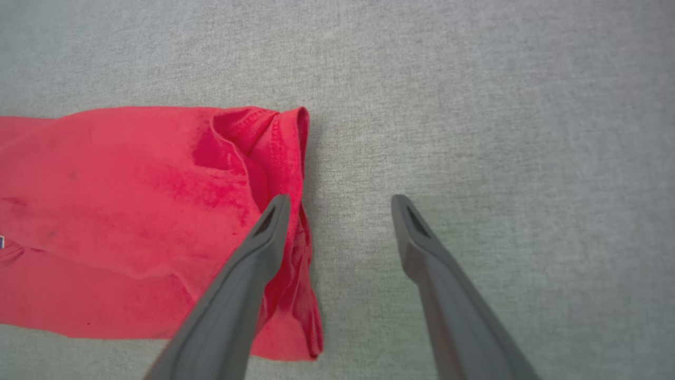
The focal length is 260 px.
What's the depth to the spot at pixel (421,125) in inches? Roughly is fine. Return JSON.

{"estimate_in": 5}

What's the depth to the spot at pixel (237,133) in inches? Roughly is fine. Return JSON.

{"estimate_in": 5}

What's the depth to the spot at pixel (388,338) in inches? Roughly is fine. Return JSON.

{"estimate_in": 5}

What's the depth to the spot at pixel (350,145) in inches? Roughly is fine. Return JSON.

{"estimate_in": 5}

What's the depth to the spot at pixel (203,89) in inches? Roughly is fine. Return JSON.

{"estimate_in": 6}

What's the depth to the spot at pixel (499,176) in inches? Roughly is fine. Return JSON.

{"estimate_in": 5}

